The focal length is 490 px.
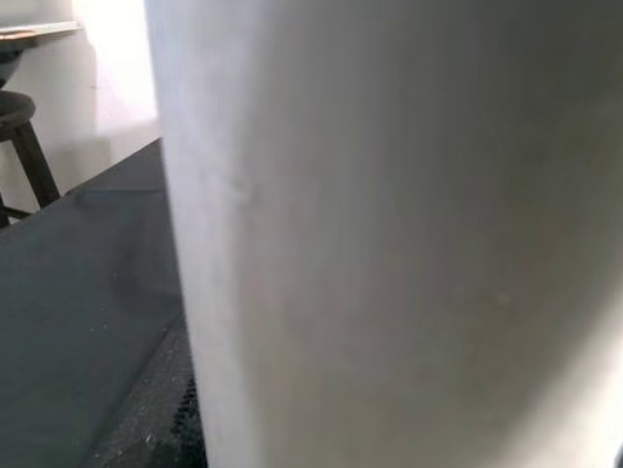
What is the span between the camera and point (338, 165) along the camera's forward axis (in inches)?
1.86

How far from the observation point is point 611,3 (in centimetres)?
3.9

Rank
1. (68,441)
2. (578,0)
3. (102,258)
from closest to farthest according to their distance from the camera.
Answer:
1. (578,0)
2. (68,441)
3. (102,258)

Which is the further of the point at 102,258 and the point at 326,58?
the point at 102,258

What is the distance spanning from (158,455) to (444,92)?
0.06 meters

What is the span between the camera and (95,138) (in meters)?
0.93

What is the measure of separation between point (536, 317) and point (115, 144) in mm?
983

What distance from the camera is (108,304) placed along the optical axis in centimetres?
24.5

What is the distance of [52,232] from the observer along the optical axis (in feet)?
1.00

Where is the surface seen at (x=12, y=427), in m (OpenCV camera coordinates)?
(-0.114, 0.074, 0.185)

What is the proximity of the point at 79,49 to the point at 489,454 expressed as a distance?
3.128ft

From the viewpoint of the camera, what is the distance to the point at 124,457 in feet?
0.21

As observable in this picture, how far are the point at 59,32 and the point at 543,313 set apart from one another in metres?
0.90

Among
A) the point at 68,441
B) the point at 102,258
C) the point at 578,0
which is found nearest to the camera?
the point at 578,0

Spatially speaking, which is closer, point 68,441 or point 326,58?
point 326,58

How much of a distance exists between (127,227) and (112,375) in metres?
0.13

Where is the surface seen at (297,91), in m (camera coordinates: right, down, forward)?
(-0.001, -0.013, 0.046)

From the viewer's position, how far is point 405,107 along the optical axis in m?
0.04

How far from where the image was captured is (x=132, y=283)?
0.26 metres

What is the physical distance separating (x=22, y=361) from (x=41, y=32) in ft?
2.32

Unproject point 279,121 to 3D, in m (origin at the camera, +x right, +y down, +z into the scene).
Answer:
(-0.003, -0.011, 0.048)

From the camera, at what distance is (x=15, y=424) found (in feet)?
0.61
